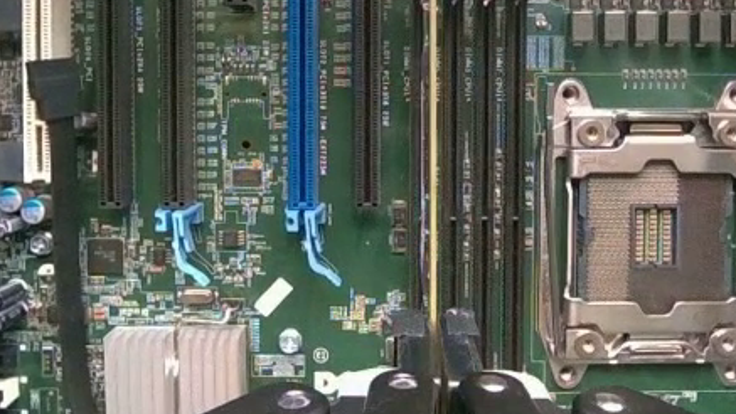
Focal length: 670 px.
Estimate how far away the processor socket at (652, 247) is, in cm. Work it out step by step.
True span ≈ 8.3 cm
Opposite edges: (650, 110), (655, 362)
Span in pixels = √((655 − 650)² + (362 − 110)²) = 252 px
Distance = focal length × true span / span in pixels = 670 × 8.3 / 252 = 22.1 cm
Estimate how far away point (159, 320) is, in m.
0.22
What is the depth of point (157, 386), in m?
0.21
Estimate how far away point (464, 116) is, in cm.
21.7
